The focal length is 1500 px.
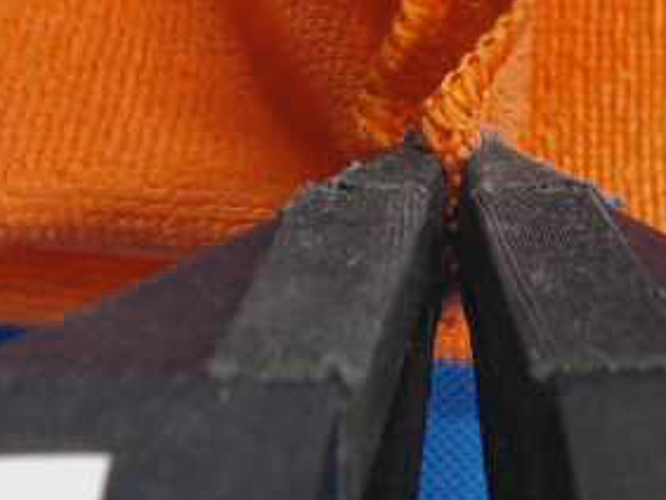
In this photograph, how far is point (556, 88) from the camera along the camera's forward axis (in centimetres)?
21.8

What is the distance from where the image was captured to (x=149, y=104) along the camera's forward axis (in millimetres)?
202

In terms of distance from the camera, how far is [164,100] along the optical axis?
0.664ft

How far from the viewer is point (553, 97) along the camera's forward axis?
0.711ft

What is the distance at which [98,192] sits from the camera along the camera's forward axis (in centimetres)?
19.7

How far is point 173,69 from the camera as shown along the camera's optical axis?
0.673 feet

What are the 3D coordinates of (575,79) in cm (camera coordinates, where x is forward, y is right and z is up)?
(21.8, 3.5, 2.5)

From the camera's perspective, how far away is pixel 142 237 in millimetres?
196

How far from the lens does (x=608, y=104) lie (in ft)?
0.711

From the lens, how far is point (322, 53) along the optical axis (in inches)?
7.83
